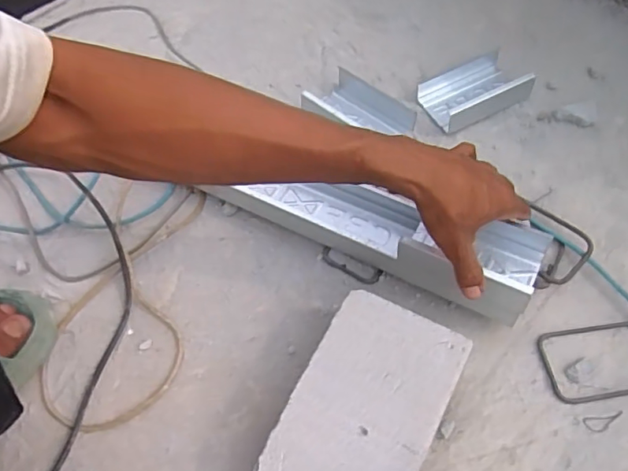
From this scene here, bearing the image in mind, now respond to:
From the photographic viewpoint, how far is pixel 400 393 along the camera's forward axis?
424mm

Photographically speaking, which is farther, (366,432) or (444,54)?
(444,54)

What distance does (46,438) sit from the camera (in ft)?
1.704

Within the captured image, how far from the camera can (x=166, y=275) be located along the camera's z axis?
60.1 cm

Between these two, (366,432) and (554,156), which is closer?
(366,432)

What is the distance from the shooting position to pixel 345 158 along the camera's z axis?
14.23 inches

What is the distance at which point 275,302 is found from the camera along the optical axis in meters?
0.563

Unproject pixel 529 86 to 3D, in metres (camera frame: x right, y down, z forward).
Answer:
(0.279, -0.194, 0.654)

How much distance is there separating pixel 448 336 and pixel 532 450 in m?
0.134

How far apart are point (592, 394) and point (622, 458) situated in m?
0.058

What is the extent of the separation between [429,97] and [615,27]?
0.986 feet

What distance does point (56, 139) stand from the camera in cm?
31.6

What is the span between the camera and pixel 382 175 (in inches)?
14.56

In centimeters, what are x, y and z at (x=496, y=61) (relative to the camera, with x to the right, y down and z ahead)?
(25.0, -24.0, 69.7)

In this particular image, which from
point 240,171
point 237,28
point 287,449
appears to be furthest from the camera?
point 237,28

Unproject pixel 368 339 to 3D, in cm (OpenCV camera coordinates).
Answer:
(4.8, 9.1, 45.0)

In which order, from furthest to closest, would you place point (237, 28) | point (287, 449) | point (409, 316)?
point (237, 28), point (409, 316), point (287, 449)

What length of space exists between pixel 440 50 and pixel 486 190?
42.9 cm

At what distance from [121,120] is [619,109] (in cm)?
60.6

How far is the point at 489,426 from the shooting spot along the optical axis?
472 millimetres

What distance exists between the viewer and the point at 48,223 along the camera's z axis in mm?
656

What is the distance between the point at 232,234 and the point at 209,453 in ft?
0.791
